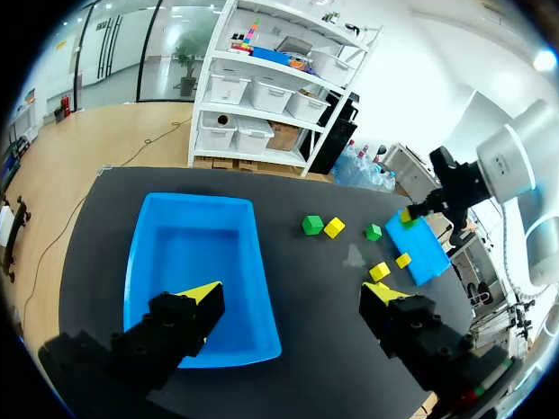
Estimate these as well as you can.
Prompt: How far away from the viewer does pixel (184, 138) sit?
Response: 1.67m

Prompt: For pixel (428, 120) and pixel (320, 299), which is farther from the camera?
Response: pixel (428, 120)

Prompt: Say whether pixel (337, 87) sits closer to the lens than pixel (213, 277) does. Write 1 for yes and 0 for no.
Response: 0

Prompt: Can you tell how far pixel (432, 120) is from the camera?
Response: 2.07m

